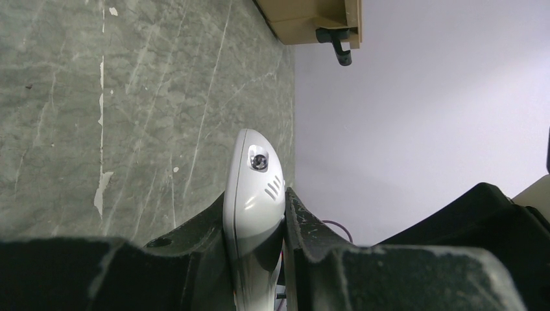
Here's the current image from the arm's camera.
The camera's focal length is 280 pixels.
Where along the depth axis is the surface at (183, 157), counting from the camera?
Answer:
Maybe 292 millimeters.
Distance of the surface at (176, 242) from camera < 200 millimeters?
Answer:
yes
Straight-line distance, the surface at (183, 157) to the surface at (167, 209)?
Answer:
It comes to 57 millimeters.
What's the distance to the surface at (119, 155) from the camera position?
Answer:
I'd estimate 213 millimeters.
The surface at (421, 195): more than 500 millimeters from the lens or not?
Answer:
yes
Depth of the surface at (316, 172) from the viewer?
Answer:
Estimated at 781 millimeters.
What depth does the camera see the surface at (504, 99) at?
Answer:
Its depth is about 647 millimeters.
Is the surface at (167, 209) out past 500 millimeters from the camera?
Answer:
no
